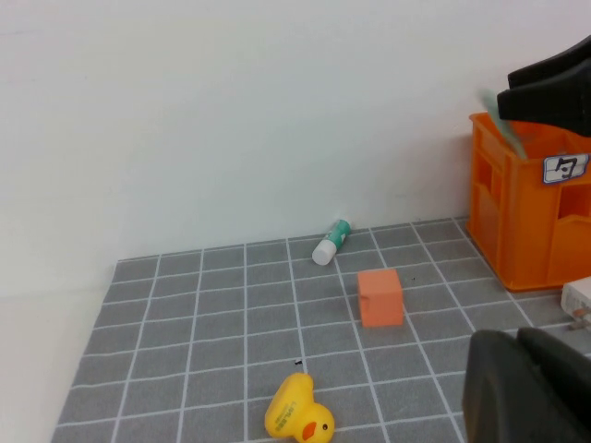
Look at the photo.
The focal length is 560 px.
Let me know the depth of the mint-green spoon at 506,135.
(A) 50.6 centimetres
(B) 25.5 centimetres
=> (A)
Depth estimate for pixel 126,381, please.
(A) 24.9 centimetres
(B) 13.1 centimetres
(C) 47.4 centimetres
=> (C)
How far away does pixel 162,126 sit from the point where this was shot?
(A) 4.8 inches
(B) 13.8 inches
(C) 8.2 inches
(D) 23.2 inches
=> (D)
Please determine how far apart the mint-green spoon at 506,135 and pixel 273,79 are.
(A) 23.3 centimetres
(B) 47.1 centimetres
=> (A)
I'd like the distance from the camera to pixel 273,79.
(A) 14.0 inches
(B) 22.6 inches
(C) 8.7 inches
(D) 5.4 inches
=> (B)
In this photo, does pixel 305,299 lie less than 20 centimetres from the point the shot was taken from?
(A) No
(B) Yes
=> (A)
